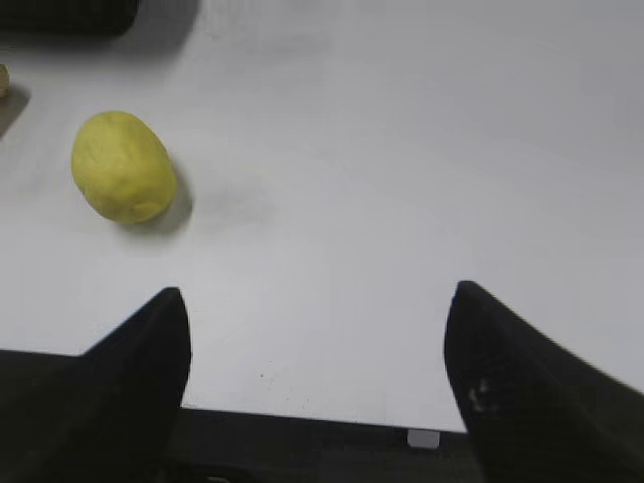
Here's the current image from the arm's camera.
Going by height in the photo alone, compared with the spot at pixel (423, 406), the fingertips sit higher.
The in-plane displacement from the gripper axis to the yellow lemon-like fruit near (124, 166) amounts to 120 millimetres left and 24 millimetres down.
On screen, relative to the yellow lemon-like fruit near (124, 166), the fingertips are lower.
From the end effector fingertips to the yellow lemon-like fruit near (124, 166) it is 238 millimetres.
